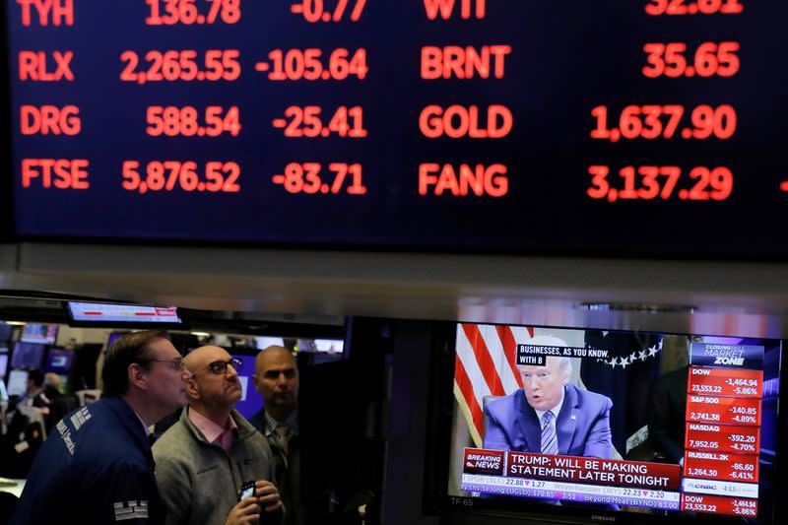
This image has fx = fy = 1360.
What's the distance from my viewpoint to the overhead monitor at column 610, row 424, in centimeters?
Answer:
419.0 cm
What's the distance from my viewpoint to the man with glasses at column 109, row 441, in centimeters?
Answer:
347.8 cm
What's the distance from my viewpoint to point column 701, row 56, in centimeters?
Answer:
236.1 cm
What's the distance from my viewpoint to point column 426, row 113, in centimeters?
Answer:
241.6 cm
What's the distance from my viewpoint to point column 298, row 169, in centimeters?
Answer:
244.5 cm
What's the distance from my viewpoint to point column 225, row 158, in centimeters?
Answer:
246.4 cm
